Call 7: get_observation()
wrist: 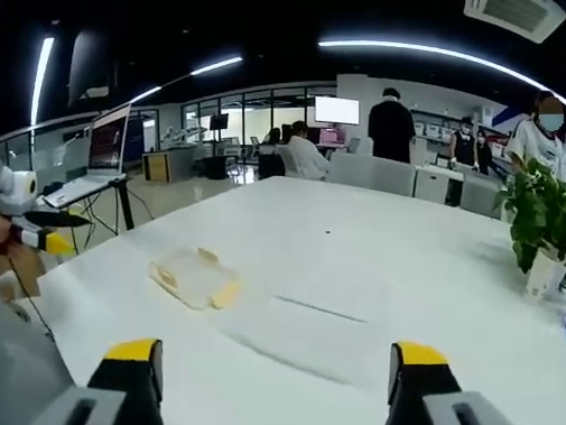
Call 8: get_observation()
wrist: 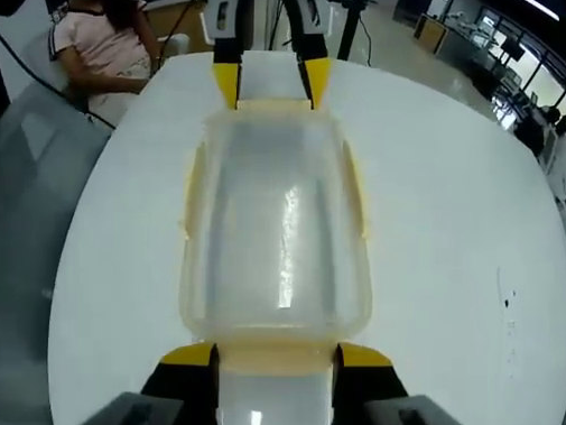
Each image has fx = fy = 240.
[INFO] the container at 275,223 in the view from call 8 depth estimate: 0.6 ft
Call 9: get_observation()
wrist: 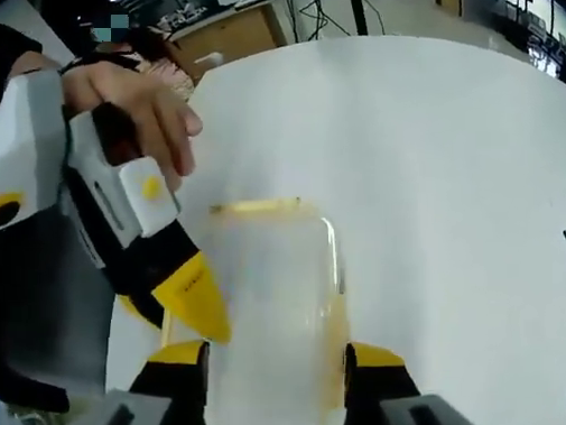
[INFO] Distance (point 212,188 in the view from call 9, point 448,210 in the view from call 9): 0.9 ft
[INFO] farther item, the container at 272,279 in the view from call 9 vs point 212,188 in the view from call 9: point 212,188 in the view from call 9
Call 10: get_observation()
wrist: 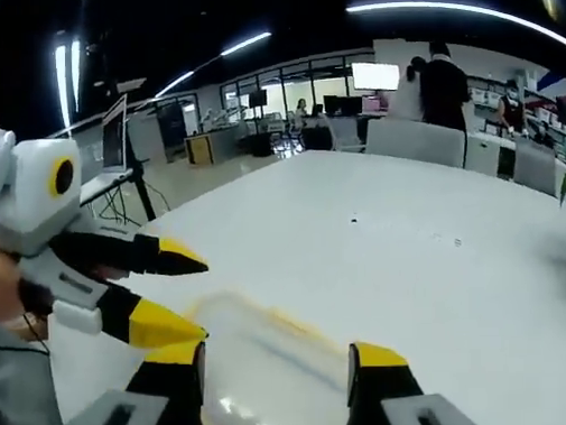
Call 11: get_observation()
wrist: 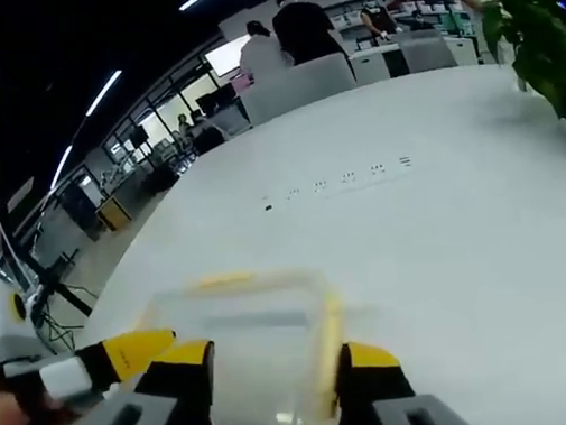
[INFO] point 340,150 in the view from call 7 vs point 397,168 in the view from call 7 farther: point 340,150 in the view from call 7
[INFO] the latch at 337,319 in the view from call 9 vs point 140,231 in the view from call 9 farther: the latch at 337,319 in the view from call 9
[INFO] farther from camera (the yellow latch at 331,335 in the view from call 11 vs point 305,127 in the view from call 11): point 305,127 in the view from call 11
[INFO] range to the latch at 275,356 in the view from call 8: 0.3 ft
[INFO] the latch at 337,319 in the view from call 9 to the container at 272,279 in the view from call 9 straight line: 0.2 ft
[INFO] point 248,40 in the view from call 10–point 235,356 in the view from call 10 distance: 15.7 ft
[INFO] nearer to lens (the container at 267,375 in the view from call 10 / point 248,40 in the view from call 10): the container at 267,375 in the view from call 10
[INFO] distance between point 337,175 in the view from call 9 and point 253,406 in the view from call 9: 0.8 ft
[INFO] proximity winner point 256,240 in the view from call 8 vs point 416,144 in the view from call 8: point 256,240 in the view from call 8
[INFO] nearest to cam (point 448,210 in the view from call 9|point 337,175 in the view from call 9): point 448,210 in the view from call 9
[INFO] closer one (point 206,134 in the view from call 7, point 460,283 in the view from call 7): point 460,283 in the view from call 7
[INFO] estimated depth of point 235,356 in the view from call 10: 0.7 ft
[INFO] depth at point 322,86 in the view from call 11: 2.6 ft
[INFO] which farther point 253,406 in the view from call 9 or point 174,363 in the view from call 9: point 253,406 in the view from call 9
